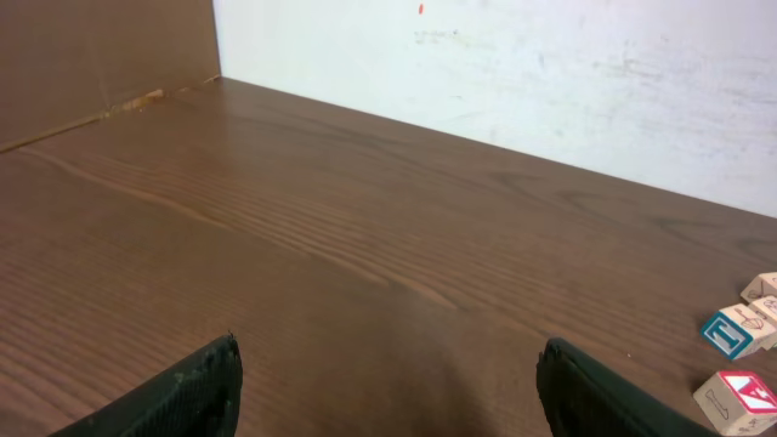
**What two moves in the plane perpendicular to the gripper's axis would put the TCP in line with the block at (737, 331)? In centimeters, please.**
The sideways and vertical offset from the gripper's axis to the block at (737, 331) is 27.5 centimeters to the right and 14.5 centimeters down.

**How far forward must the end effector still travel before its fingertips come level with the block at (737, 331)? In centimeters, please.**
The approach depth from the fingertips to the block at (737, 331) is about 16.9 centimeters.

